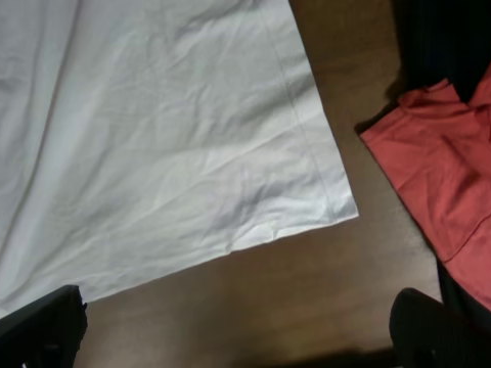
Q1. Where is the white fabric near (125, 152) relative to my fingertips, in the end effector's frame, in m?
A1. 0.125 metres to the left / 0.049 metres down / 0.271 metres forward

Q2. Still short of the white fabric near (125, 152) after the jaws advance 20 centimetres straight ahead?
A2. yes

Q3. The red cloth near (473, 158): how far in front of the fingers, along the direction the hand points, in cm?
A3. 19.6 centimetres

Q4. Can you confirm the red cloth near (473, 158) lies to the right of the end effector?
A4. yes

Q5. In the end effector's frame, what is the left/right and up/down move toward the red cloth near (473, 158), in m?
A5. 0.201 metres to the right / 0.027 metres down

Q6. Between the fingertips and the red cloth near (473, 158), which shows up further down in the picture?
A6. the fingertips

